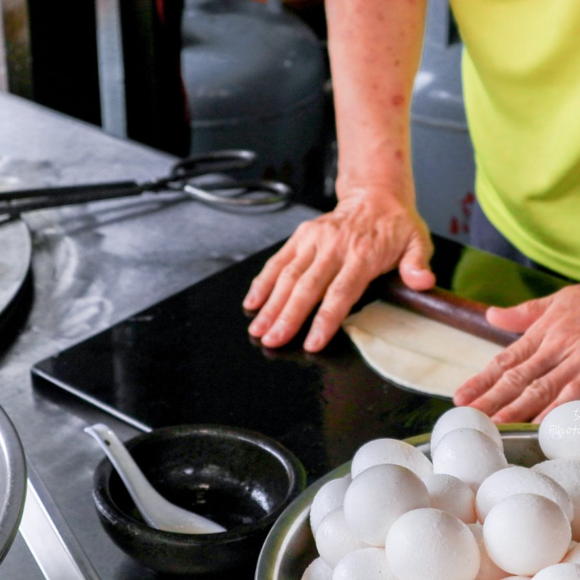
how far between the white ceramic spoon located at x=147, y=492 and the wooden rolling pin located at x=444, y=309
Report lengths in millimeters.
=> Close to 365 millimeters.
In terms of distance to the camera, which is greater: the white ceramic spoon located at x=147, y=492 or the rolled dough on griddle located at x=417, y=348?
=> Probably the rolled dough on griddle.
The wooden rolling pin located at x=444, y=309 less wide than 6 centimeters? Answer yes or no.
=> yes
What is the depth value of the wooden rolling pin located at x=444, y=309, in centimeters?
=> That's 121.5 centimeters.
